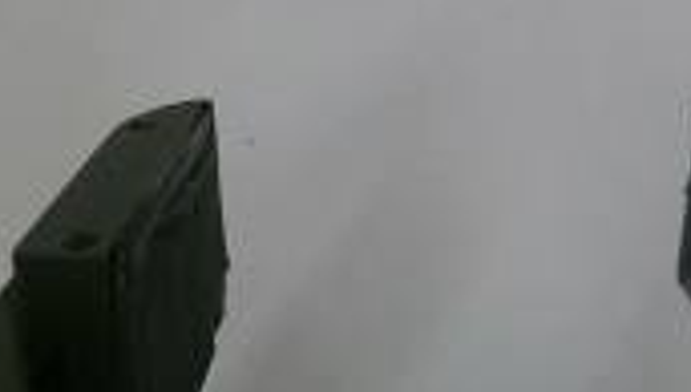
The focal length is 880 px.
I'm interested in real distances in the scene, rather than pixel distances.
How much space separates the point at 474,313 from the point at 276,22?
0.220 ft

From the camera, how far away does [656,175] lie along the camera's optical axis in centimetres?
16.8

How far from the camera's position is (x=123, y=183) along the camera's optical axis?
89 millimetres

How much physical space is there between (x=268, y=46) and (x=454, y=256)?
5.3 cm

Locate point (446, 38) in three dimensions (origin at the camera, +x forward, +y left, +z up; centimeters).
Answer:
(17.3, -2.0, 3.1)

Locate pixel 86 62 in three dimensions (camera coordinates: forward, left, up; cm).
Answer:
(16.4, 4.7, 2.5)

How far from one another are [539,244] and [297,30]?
2.43 inches

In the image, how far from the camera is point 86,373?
0.079 metres

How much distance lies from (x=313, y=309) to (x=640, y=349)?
0.197 feet

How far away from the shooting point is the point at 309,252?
158 millimetres

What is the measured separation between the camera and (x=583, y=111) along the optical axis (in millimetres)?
171

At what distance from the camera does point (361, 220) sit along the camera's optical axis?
0.160 metres

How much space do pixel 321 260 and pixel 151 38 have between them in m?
0.053

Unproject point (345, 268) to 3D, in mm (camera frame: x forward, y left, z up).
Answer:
(157, 0, -13)

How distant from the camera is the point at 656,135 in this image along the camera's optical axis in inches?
6.73

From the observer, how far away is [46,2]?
6.58 inches

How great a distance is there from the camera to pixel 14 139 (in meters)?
0.159

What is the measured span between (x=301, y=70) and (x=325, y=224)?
0.031 meters
